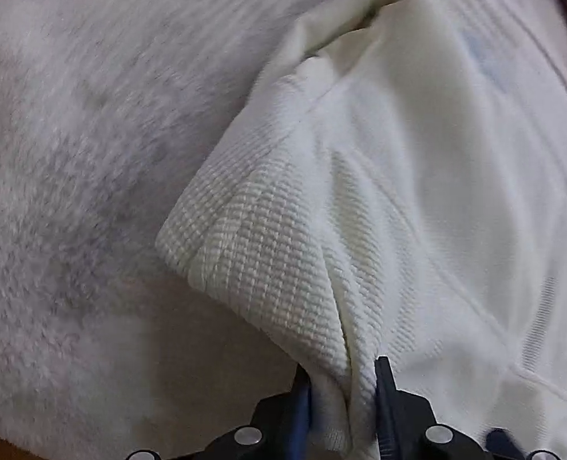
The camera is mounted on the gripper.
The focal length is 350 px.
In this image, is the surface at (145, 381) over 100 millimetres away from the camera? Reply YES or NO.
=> YES.
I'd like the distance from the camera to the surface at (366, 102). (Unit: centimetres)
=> Approx. 20.0 centimetres.
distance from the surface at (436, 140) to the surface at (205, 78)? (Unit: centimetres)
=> Approx. 15.4 centimetres.
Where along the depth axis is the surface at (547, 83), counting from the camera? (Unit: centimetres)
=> Approx. 34.6 centimetres.
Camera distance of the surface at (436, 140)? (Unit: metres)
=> Approx. 0.219 metres.
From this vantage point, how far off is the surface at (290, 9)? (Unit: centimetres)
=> Approx. 20.9 centimetres.
